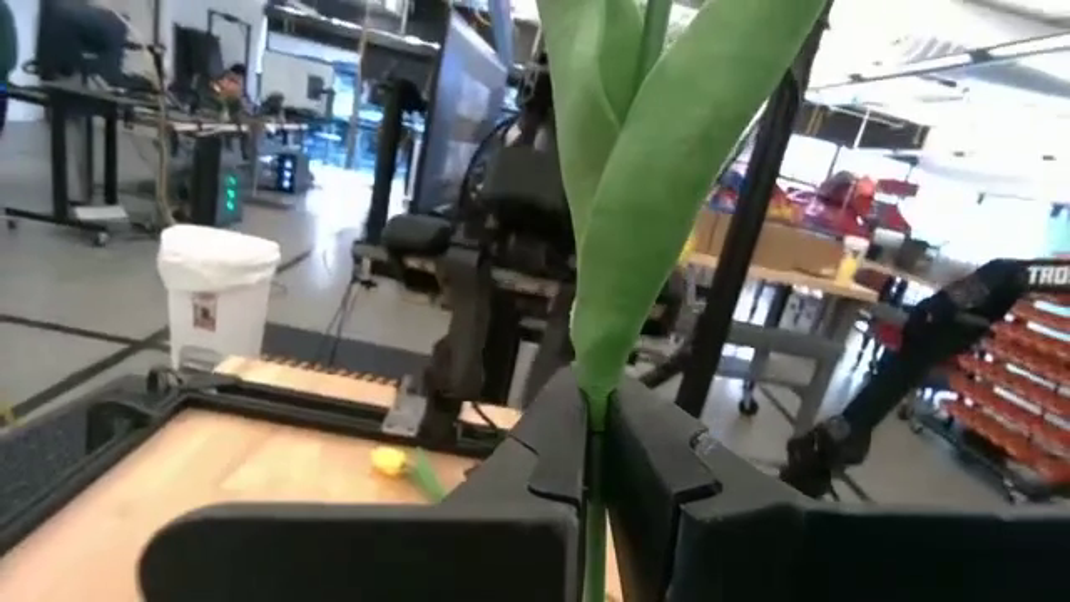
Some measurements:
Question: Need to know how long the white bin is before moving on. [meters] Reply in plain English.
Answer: Around 0.58 metres long.

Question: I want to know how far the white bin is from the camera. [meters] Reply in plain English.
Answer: The white bin sits about 2.35 metres away.

